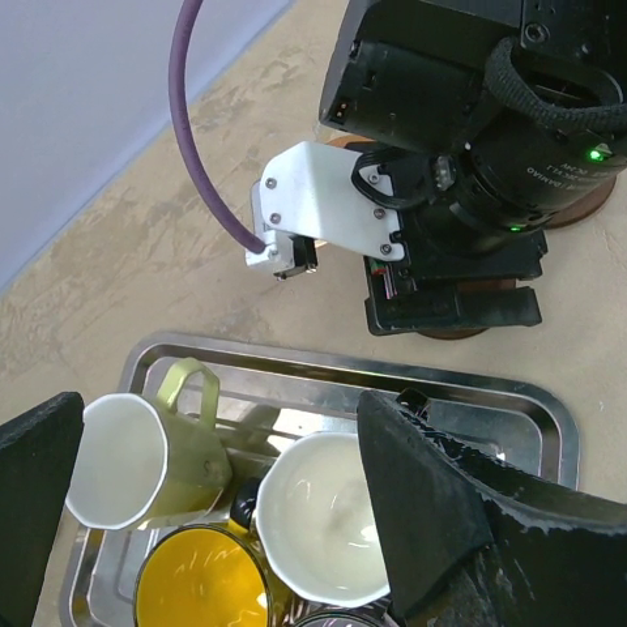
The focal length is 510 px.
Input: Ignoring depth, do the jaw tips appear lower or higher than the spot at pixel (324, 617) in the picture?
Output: higher
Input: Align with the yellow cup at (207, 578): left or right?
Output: left
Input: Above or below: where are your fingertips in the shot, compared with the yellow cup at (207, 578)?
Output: above
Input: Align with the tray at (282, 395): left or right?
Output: right
